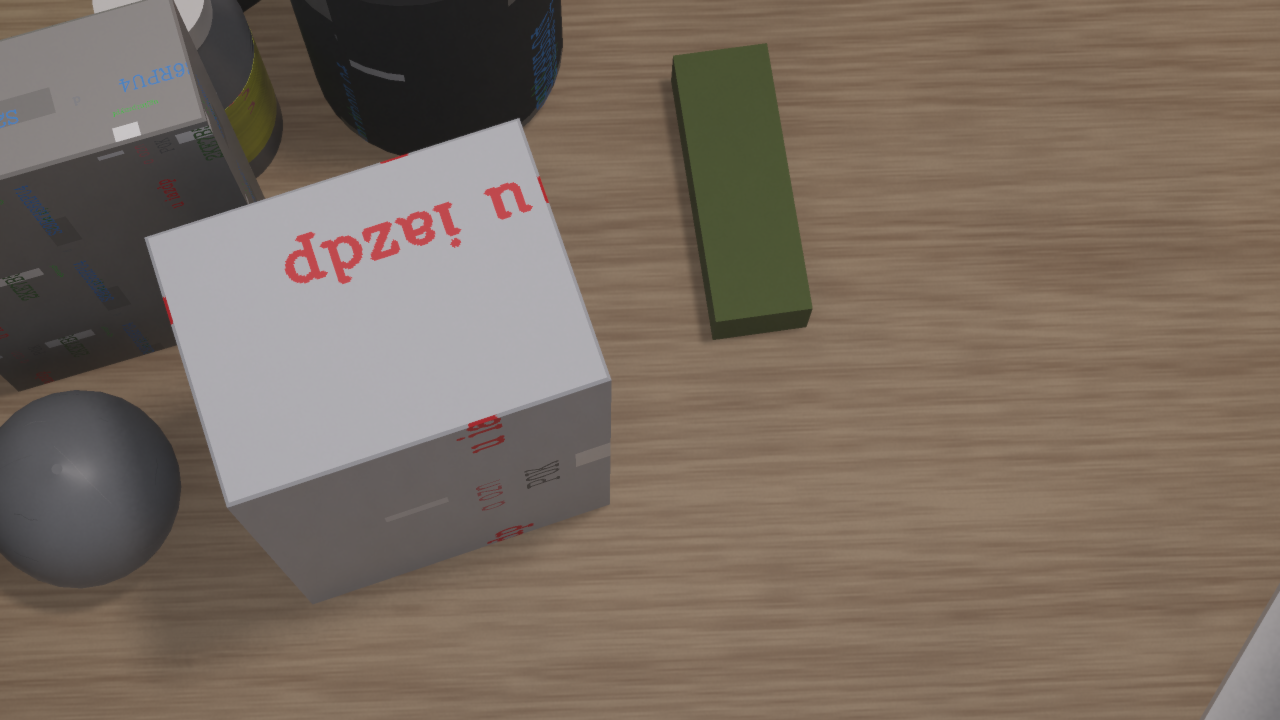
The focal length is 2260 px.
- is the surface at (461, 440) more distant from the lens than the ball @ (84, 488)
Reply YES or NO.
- NO
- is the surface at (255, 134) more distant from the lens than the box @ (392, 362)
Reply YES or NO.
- YES
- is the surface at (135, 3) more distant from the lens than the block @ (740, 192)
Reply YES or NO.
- NO
